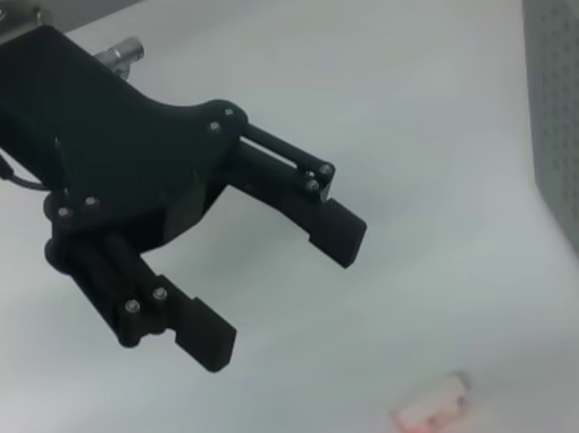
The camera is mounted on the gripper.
[request] Estimate how far from the lens the surface at (278, 130) is. Use meters. Tell me briefly.
[reply] Maybe 0.565 metres.
[request] camera to the surface at (440, 298) distance pls
Use meters. Tell me briefly.
[reply] About 0.461 metres.
[request] Need depth of the surface at (240, 294) from the camera. Use meters. Tell me briefly.
[reply] 0.490 metres.
[request] please estimate depth for the surface at (433, 306)
Use meters. Tell me briefly.
[reply] Close to 0.459 metres.
[request] Along the viewing direction, how far away is the surface at (229, 413)? Use meters. Tell me briefly.
[reply] About 0.443 metres from the camera.
